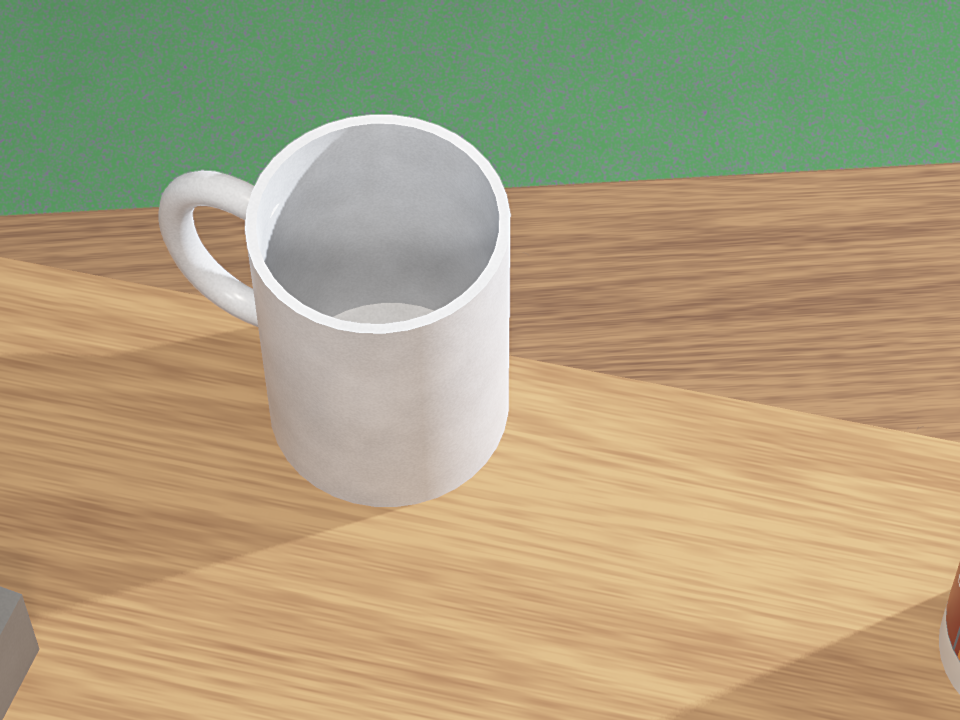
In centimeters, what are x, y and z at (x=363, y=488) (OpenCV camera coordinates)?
(-3.4, 3.8, 80.4)

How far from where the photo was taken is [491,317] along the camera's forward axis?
757 millimetres

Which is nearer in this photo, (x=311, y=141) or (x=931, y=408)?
(x=311, y=141)

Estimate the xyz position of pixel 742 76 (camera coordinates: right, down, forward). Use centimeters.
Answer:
(17.9, -19.3, 186.7)

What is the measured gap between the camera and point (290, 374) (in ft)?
2.52

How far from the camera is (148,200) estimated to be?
181.5 cm

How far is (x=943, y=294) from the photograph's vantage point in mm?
851

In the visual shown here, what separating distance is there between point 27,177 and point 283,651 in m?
1.08

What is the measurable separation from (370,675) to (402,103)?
1.10 m

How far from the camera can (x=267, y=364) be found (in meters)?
0.78

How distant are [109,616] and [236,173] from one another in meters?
1.05

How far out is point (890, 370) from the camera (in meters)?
0.84

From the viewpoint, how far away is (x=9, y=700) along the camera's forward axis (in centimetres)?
77.7

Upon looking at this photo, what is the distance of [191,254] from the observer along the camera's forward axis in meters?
0.81

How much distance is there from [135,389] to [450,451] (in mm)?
105

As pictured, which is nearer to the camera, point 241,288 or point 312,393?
point 312,393

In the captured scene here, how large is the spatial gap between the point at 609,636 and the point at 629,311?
11.2 cm

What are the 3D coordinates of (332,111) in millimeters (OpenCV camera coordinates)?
(-100, -168, 1853)

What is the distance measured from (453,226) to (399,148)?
3.4cm

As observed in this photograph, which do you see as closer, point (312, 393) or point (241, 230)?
point (312, 393)

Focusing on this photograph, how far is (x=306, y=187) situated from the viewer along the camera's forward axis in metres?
0.78
